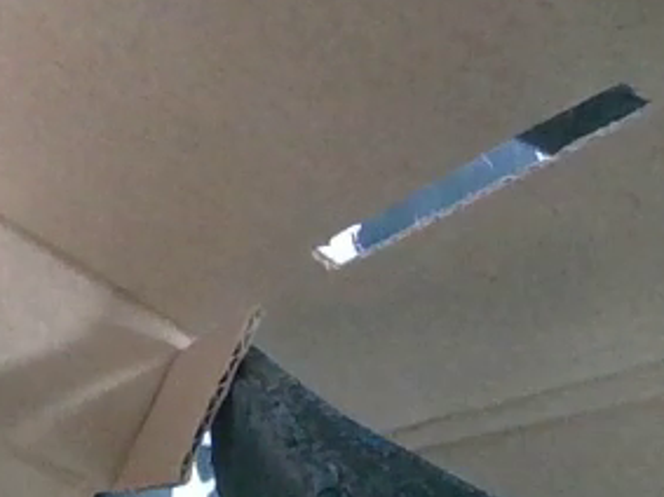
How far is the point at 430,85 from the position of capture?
109 millimetres

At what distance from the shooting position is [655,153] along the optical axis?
115mm

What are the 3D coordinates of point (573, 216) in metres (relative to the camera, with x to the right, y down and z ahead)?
(0.026, -0.004, 0.123)

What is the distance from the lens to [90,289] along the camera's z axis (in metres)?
0.158

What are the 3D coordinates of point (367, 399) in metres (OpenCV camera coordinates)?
(0.005, 0.023, 0.162)

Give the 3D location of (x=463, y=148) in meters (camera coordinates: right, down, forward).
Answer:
(0.013, -0.011, 0.116)

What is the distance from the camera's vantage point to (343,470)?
97 mm

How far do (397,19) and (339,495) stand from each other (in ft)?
0.148

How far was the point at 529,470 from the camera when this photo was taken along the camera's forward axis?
0.149 meters

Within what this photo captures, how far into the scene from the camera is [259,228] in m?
0.136

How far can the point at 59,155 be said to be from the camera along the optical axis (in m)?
0.133

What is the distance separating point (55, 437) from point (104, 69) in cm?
6.3

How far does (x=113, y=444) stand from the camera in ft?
0.511

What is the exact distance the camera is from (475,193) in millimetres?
121
